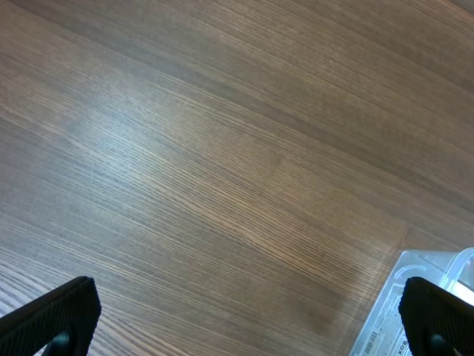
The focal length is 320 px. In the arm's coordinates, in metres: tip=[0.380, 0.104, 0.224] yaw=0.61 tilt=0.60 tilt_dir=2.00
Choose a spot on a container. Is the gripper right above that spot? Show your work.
Container: pixel (470, 273)
Spot straight below the gripper: (222, 241)
Offset right in the picture ≈ 0.283 m
Offset up in the picture ≈ -0.035 m
Picture right, in the arm's axes = (cos(yaw), sin(yaw)) = (cos(0.61), sin(0.61)) = (0.820, 0.573)
Picture up, in the arm's axes = (-sin(yaw), cos(yaw)) = (-0.573, 0.820)
Move = offset right × picture right + offset up × picture up = 0.283 × (0.820, 0.573) + (-0.035) × (-0.573, 0.820) = (0.252, 0.133) m
Goal = tip + move = (0.380, 0.104) + (0.252, 0.133) = (0.632, 0.237) m
Distance to move = √(0.252² + 0.133²) = 0.285 m
Lined up (within 0.02 m)? 0.285 ≥ 0.02, so no
